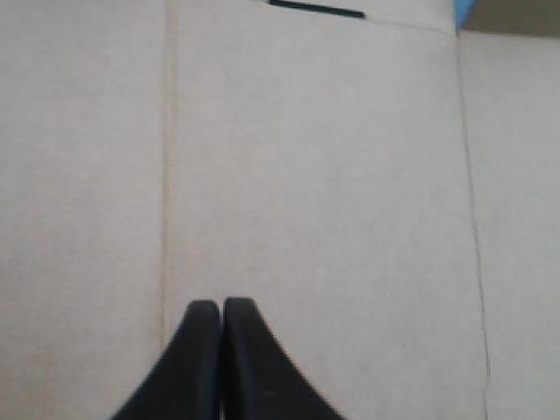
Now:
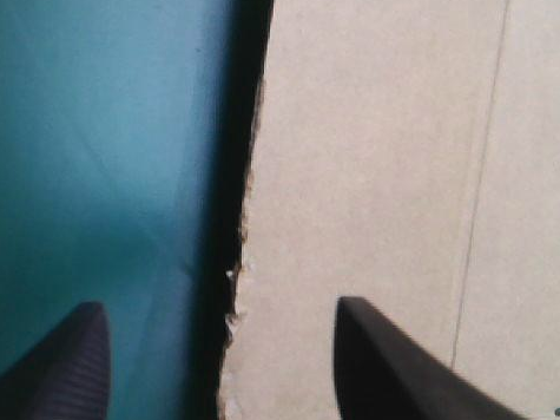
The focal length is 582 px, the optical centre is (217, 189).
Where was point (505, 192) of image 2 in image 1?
hidden
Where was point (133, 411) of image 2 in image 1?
out of view
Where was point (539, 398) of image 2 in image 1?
out of view
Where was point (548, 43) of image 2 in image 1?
[219, 218]
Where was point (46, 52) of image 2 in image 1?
out of view
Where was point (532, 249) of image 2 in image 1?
hidden
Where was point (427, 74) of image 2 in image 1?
[109, 251]
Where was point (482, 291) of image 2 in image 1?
out of view
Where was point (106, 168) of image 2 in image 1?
out of view
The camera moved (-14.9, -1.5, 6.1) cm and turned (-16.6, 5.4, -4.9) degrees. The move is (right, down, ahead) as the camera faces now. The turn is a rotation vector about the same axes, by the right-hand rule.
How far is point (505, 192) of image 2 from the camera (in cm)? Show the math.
Same point in image 1: hidden, so can't triangulate
Depth by eye ≈ 22.5 cm
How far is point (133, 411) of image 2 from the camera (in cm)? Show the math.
Same point in image 1: out of view, so can't triangulate
Depth by eye ≈ 18.4 cm
